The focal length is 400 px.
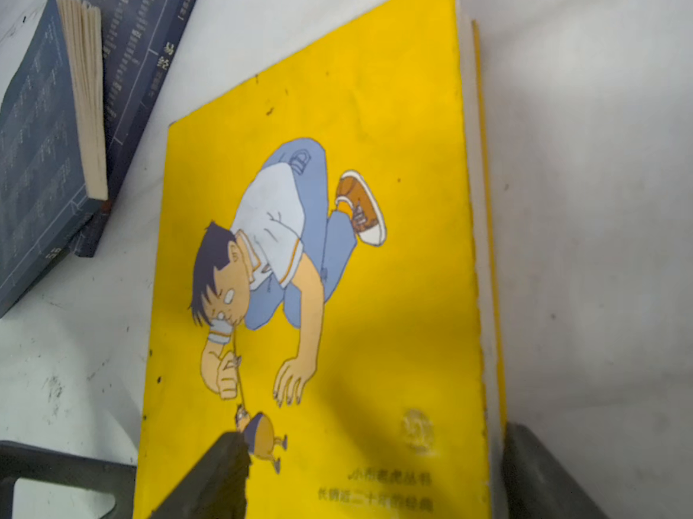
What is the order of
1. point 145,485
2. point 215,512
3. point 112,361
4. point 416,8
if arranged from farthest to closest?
point 112,361 > point 145,485 > point 416,8 > point 215,512

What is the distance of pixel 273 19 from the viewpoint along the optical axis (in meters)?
0.167

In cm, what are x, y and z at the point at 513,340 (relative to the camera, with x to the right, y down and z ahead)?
(4.3, 1.9, 10.1)

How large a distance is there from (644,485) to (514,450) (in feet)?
0.089

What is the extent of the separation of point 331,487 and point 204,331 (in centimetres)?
7.2

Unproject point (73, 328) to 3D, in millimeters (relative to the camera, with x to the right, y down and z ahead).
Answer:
(-157, 36, 246)

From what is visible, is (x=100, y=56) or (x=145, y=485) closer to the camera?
(x=145, y=485)

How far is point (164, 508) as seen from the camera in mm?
76

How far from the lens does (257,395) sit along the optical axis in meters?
0.134

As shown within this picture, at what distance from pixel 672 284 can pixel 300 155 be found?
0.105 metres

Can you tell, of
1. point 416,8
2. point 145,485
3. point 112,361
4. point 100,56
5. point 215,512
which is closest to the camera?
point 215,512

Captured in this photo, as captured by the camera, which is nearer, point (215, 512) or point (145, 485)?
point (215, 512)

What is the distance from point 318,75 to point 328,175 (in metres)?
0.033

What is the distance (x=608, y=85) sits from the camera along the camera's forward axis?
91 mm

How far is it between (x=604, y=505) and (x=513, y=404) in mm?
25

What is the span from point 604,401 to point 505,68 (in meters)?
0.083

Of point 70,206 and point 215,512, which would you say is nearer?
point 215,512

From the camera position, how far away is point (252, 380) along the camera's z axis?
13.6 cm

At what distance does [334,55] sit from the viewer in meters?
0.125

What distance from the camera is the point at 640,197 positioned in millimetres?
87

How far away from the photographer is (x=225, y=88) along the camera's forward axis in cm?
18.4

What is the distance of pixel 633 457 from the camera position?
0.085 meters

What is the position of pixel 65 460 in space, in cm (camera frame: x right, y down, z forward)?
(-11.4, 7.6, 17.9)
